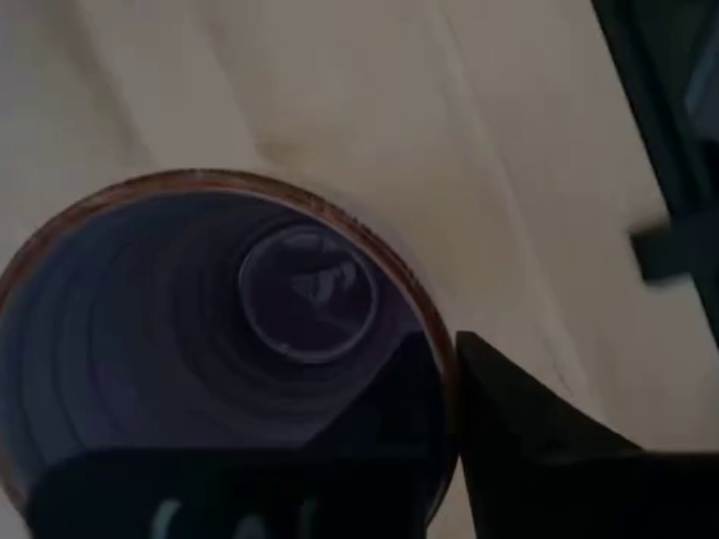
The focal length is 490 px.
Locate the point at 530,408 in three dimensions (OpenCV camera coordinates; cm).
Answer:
(2.5, 2.0, 6.8)

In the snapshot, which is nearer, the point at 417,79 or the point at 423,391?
the point at 423,391

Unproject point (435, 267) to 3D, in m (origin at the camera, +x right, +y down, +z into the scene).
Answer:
(0.033, -0.001, 0.211)

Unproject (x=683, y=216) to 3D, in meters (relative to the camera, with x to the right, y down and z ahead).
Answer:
(0.138, -0.023, 0.196)

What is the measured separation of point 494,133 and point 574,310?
0.276 feet

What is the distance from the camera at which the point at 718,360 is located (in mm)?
202

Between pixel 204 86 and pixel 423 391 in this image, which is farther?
pixel 204 86

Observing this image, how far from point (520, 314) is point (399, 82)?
0.11 m

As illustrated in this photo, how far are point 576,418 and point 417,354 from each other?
0.03 meters

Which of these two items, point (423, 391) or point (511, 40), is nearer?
point (423, 391)

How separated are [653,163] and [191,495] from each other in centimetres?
21.9

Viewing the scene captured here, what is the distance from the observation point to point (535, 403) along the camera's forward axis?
0.226ft

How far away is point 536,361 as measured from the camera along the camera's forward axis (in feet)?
0.69

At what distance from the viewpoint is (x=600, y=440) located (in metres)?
0.06

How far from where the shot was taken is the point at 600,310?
20.6 cm

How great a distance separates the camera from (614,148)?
0.647ft

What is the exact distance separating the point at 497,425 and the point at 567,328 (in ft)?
0.51

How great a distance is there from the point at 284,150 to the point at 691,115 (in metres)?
0.17

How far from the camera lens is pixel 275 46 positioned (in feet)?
0.68

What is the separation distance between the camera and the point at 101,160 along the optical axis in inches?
8.71

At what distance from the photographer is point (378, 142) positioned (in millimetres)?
208
